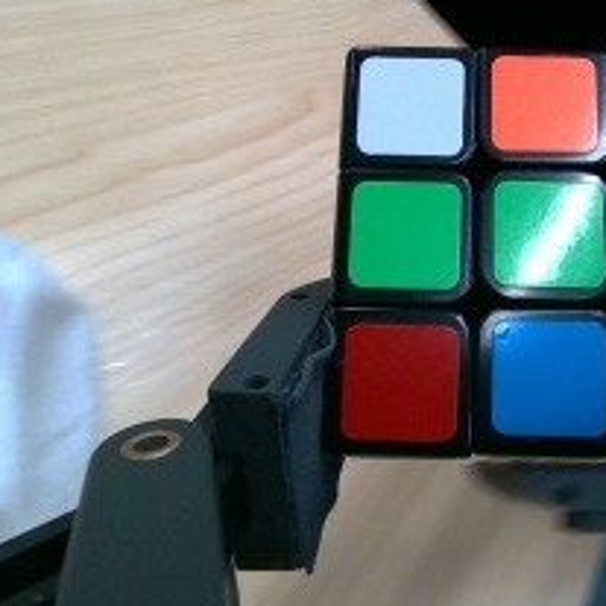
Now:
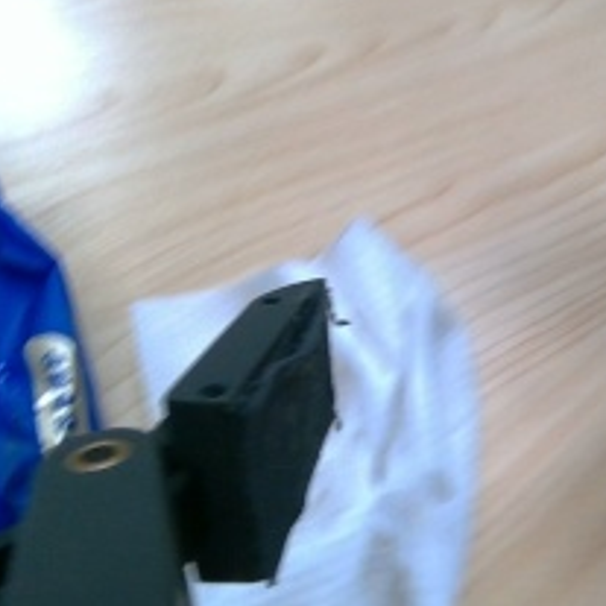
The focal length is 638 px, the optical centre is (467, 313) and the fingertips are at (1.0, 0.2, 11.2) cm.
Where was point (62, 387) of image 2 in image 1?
out of view
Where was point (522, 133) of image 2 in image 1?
[182, 99]
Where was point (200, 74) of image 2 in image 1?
out of view
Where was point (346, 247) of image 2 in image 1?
out of view
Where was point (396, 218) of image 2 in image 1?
[6, 184]
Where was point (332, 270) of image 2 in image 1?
out of view
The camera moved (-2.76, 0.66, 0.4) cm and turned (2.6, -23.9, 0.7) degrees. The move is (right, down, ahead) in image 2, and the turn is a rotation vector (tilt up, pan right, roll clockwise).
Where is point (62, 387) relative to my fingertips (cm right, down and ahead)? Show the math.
In image 1: out of view, so can't triangulate
Depth by eye ≈ 13.5 cm
Right of the camera = (x − centre x) × depth ÷ focal length = (62 − 467) × 13.5 ÷ 638 = -8.6 cm
Down from the camera = (y − centre y) × depth ÷ focal length = (387 − 313) × 13.5 ÷ 638 = 1.6 cm
From the fingertips = (right, down, depth) − fingertips = (-8.6, 1.6, 13.5) − (1.0, 0.2, 11.2) = (-9.6, 1.4, 2.3) cm
Would closing now pinch that exact spot? no
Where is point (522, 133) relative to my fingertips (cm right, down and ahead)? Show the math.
In image 1: (182, 99)
Lens distortion: small
With the camera's turn undone = (182, 99) rotated by (-2.6, 23.9, -0.7) degrees = (465, 150)
Disparity in x = 465 − 522 = -57 px
Pixels from centre = 465 − 467 = -2 px
Depth = (focal length × move right − pixels from centre × move ahead) ÷ disparity = (638 × (-2.76) − (-2) × 0.4) ÷ (-57) = (-1760.88 − (-0.8)) ÷ (-57) = -1760.08 ÷ (-57) = 30.9 cm
Right of the camera = (x − centre x) × depth ÷ focal length = (522 − 467) × 30.9 ÷ 638 = 2.7 cm
Down from the camera = (y − centre y) × depth ÷ focal length = (133 − 313) × 30.9 ÷ 638 = -8.7 cm
From the fingertips = (right, down, depth) − fingertips = (2.7, -8.7, 30.9) − (1.0, 0.2, 11.2) = (1.7, -8.9, 19.7) cm
Would closing now pinch that exact spot? no
